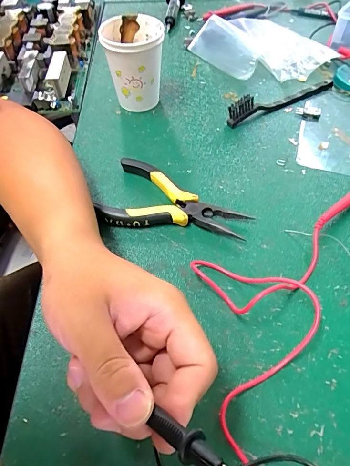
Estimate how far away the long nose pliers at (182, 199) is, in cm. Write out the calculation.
Opposite edges: (121, 158), (240, 219)
Actual size parallel to the image plane ≈ 13.2 cm
Size in pixels = sqrt((240 - 121)^2 + (219 - 158)^2) = 134 px
Focal length ≈ 350 px
Depth = focal length * actual size / size in pixels = 350 * 13.2 / 134 = 34.5 cm
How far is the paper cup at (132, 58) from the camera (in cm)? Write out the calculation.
Opposite edges: (138, 13), (138, 112)
Actual size parallel to the image plane ≈ 12.2 cm
Size in pixels = 112 - 13 = 99 px
Depth = focal length * actual size / size in pixels = 350 * 12.2 / 99 = 43.1 cm
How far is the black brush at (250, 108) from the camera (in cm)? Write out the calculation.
Opposite edges: (226, 122), (331, 80)
Actual size parallel to the image plane ≈ 14.2 cm
Size in pixels = sqrt((331 - 226)^2 + (122 - 80)^2) = 113 px
Depth = focal length * actual size / size in pixels = 350 * 14.2 / 113 = 44.0 cm
